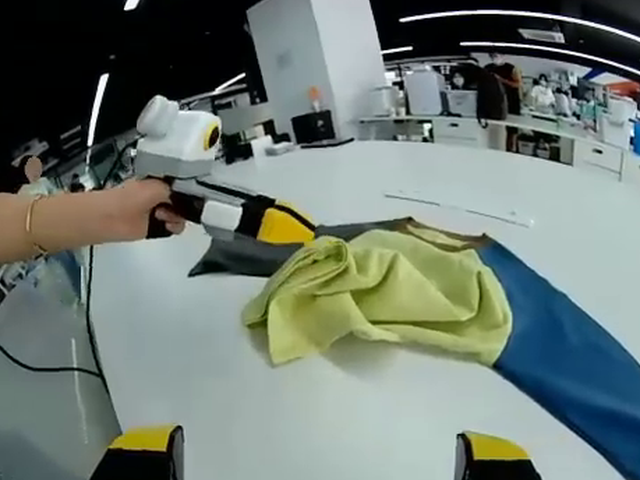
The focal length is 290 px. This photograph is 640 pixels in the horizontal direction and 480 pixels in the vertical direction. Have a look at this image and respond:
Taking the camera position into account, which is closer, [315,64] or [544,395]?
[544,395]

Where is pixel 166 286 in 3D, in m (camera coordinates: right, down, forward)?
(-0.249, 0.068, 0.429)

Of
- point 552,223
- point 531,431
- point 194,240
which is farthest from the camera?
point 194,240

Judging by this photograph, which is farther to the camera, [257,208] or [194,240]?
[194,240]

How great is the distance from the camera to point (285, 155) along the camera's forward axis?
1298 mm

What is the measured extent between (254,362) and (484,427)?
8.00 inches

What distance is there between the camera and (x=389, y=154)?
36.37 inches

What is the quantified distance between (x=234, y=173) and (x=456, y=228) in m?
0.99

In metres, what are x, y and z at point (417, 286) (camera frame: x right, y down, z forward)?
(0.089, 0.041, 0.256)

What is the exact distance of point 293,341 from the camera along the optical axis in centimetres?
25.7

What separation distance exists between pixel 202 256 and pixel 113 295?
206 millimetres

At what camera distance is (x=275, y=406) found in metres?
0.20

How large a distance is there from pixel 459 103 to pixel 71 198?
2.52 m

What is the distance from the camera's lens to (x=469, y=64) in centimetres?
181.7

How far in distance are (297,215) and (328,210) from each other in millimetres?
291

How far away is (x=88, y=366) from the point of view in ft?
0.98

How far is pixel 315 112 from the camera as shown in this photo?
2730 mm

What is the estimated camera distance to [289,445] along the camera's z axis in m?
0.17

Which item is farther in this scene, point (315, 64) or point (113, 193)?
point (315, 64)

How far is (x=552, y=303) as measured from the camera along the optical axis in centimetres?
22.9

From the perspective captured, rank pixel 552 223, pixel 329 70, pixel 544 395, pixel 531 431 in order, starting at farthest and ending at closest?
pixel 329 70
pixel 552 223
pixel 544 395
pixel 531 431

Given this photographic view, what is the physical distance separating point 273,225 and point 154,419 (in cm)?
21.8

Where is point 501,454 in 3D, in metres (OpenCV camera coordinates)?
(0.062, 0.067, 0.065)
